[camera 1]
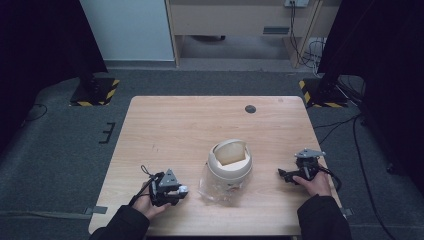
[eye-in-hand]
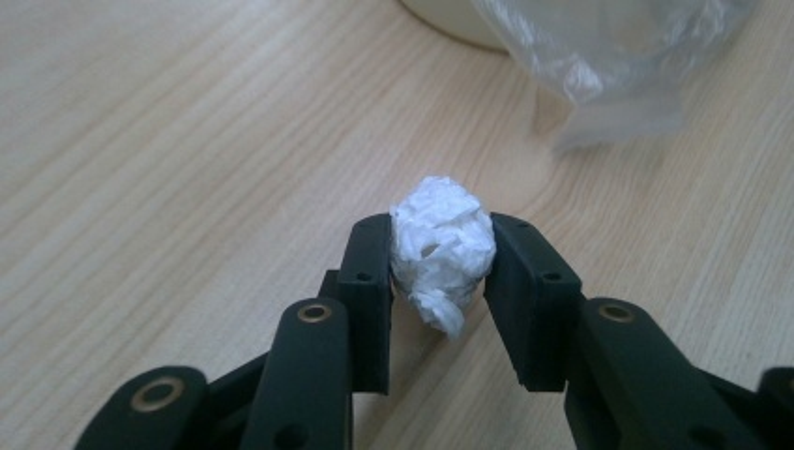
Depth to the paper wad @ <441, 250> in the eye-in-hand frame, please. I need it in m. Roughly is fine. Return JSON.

{"answer_m": 0.09}

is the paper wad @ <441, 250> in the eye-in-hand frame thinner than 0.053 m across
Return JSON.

{"answer": true}

